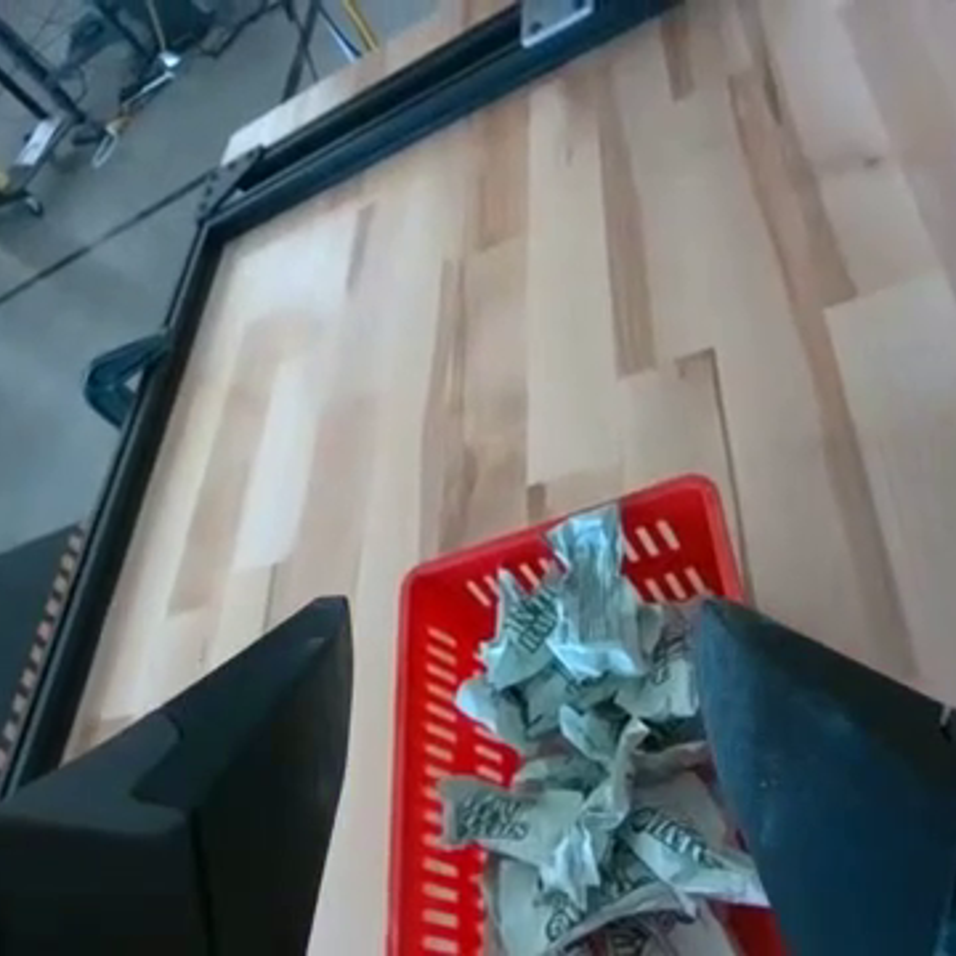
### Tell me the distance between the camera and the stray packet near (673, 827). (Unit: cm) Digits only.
22.4

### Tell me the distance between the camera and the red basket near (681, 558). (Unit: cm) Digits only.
28.0

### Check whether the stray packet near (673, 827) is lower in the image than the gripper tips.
yes

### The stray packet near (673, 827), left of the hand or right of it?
right

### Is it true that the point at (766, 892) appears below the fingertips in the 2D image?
yes

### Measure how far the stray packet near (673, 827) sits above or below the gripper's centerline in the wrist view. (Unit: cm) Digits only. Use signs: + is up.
-10.5

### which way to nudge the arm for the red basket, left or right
right

